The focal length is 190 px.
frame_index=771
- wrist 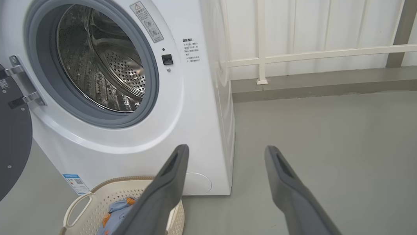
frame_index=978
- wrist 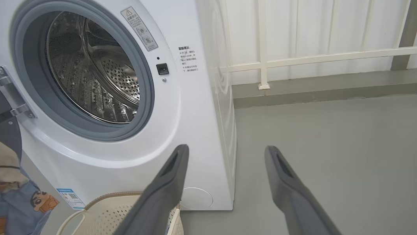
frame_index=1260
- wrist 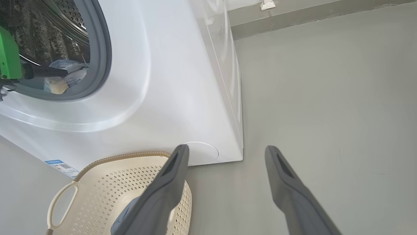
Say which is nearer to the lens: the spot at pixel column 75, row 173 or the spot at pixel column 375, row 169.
spot at pixel column 375, row 169
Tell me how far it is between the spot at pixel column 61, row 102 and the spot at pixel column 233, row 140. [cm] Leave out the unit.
36.0
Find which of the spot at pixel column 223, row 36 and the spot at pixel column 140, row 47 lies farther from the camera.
spot at pixel column 223, row 36
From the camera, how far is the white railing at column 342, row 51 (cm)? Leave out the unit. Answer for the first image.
104.0
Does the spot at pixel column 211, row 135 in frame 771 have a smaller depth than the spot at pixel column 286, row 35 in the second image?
Yep.
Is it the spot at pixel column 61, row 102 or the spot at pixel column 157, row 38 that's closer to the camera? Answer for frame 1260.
spot at pixel column 157, row 38
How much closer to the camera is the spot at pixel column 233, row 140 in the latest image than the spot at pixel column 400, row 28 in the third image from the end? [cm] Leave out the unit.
54.6
